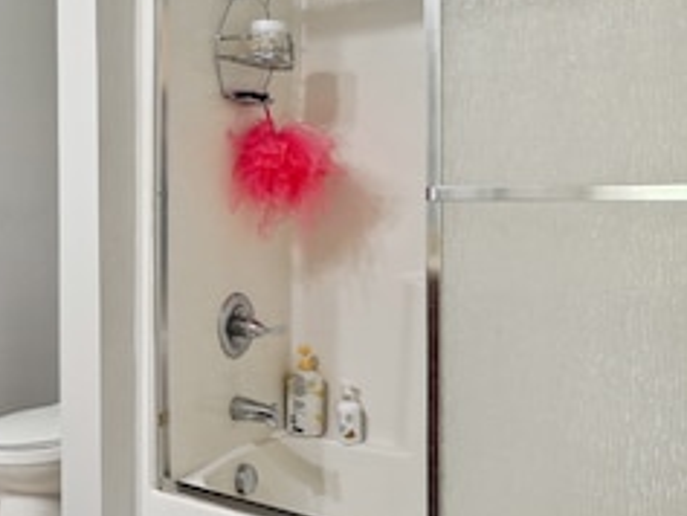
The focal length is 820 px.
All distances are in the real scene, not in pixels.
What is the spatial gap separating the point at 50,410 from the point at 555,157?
65.8 inches

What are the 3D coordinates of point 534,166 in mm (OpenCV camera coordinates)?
(333, -173, 1656)

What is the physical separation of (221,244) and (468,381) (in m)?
0.72

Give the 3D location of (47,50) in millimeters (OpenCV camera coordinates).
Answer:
(-1082, -765, 2835)

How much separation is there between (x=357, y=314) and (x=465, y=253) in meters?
0.77

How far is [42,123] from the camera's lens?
9.31ft

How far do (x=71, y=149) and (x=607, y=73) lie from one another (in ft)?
3.53

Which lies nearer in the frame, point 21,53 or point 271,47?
point 271,47

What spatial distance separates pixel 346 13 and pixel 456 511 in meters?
1.40

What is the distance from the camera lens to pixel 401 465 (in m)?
2.22

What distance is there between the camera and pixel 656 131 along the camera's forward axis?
5.24 feet

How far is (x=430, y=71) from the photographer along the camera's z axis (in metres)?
1.66

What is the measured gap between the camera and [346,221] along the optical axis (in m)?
2.42

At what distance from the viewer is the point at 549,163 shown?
165 cm

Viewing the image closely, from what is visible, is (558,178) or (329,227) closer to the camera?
(558,178)

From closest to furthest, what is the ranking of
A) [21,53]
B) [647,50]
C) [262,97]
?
[647,50] → [262,97] → [21,53]

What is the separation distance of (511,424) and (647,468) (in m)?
0.23

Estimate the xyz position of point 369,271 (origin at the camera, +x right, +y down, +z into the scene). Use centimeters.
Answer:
(5, 3, 240)

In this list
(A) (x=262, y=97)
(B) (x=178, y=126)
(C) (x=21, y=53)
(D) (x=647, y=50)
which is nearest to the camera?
(D) (x=647, y=50)

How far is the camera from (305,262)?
8.06 ft

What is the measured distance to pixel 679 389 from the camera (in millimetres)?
1592

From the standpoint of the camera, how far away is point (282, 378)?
240 centimetres

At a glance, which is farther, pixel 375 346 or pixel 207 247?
pixel 375 346
